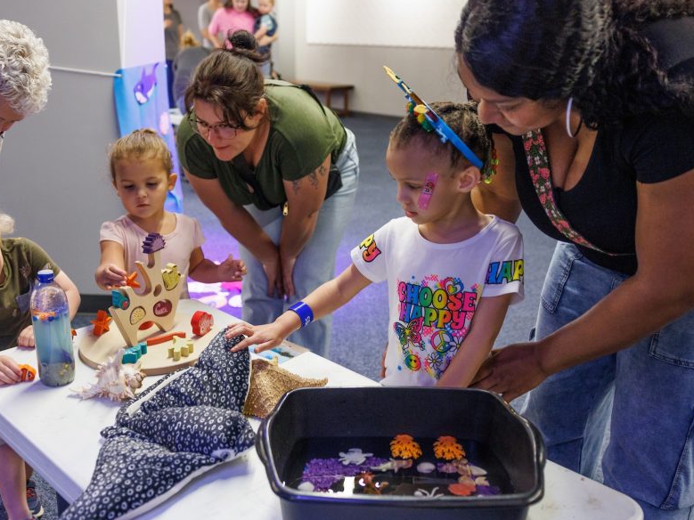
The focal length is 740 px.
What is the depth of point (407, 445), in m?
1.04
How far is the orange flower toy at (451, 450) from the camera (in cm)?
103.5
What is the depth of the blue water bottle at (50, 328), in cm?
138.3
